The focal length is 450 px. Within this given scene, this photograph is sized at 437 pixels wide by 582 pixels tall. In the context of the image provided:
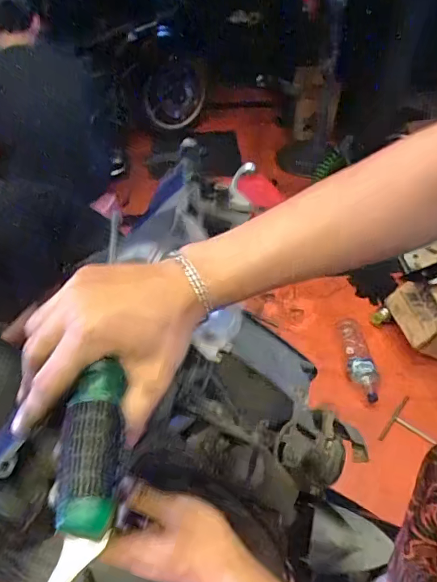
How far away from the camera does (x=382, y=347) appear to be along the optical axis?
5.355 ft

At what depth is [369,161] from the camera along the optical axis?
30.8cm

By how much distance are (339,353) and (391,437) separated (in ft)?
1.032

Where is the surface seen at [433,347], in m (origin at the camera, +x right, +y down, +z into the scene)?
(0.794, 0.208, 1.650)

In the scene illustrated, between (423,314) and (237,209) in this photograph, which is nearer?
(237,209)

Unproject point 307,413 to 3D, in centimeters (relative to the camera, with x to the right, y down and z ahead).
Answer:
(11.0, 15.2, 55.3)

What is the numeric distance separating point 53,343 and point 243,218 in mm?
311

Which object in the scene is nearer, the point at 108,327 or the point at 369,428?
the point at 108,327

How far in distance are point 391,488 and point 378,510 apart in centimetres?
7.8

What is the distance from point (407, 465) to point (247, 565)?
1207 millimetres

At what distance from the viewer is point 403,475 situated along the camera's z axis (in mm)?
1343

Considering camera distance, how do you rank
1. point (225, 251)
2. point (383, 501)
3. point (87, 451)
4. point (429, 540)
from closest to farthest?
point (87, 451) → point (225, 251) → point (429, 540) → point (383, 501)

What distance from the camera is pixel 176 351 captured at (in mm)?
301

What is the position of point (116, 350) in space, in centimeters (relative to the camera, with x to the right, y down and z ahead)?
(-6.4, 3.7, 27.9)

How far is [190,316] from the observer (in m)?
0.308

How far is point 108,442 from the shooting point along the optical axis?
24.1 cm

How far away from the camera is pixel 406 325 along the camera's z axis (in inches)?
61.15

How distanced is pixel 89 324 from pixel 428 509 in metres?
0.350

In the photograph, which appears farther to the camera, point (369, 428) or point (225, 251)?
point (369, 428)

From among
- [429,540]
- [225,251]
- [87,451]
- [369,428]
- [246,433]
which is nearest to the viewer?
[87,451]

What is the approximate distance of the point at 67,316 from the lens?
28.2 centimetres

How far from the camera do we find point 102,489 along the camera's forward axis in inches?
8.93

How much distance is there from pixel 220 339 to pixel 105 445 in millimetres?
178
